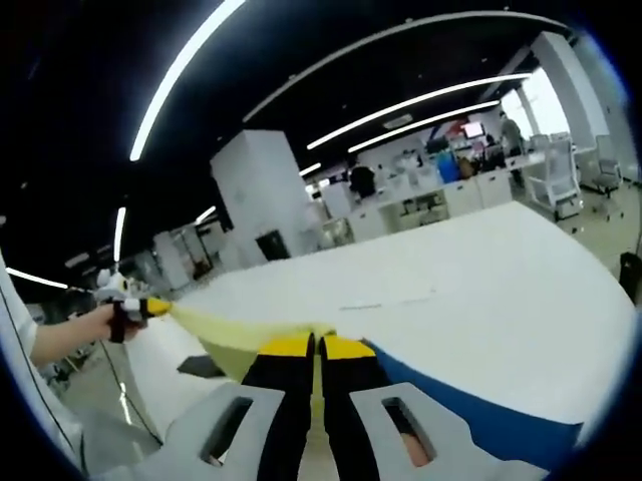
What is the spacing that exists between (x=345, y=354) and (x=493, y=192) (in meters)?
2.387

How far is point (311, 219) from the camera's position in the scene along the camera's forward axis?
9.501ft

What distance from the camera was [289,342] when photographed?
0.093 metres

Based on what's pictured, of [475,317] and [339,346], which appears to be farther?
[475,317]

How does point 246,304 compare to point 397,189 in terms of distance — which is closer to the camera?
point 246,304

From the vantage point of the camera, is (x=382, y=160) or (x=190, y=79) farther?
(x=382, y=160)

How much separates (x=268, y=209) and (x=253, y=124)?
1.547m

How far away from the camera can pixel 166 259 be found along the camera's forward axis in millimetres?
5660

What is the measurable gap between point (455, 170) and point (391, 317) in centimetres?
216.7

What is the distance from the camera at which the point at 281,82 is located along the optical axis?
227.3cm

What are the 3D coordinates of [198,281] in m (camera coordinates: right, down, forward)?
(-4.008, 1.350, 6.285)

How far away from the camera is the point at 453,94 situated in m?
4.078

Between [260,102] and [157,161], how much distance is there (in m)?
2.046

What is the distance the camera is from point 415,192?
84.33 inches

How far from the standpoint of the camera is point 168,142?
2443mm

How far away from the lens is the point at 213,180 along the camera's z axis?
3.778 metres

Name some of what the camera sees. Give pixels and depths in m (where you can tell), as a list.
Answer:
- table (471, 271): 0.441 m
- white pillar (261, 190): 3.021 m
- garment (241, 331)
- blue sleeve (471, 401)

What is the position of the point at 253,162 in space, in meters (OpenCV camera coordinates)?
(-0.959, -1.171, 2.941)
